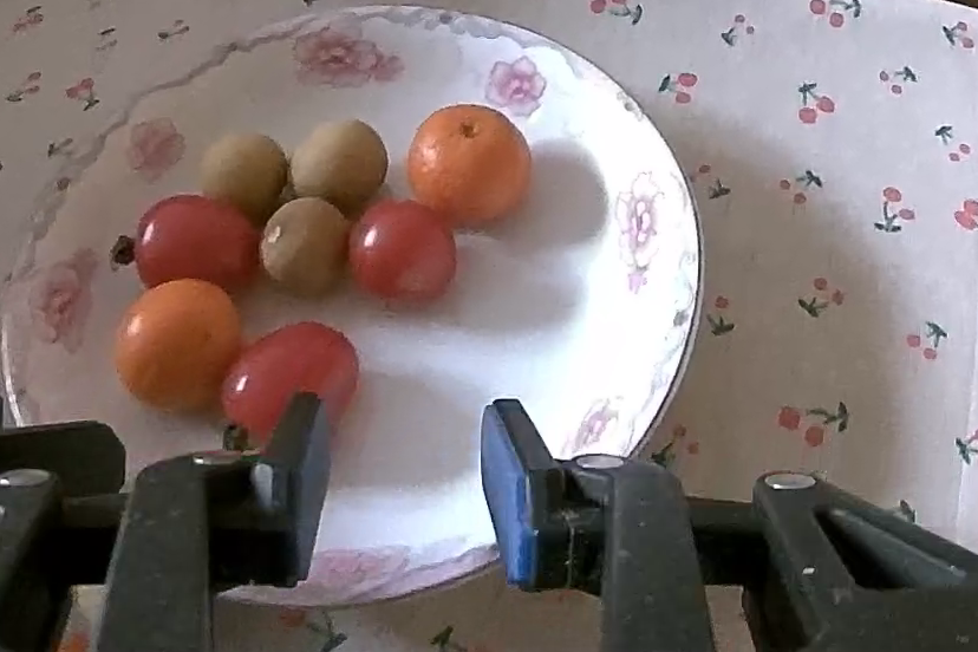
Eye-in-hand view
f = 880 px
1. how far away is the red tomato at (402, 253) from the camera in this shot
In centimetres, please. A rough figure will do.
I'd say 23 centimetres.
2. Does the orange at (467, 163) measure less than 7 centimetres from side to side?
Yes.
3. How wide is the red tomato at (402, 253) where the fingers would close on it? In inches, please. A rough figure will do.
Best guess: 1 inch.
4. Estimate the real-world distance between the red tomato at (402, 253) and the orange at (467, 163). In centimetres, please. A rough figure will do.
It's about 3 centimetres.
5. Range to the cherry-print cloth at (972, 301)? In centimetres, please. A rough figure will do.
Roughly 22 centimetres from the viewpoint.
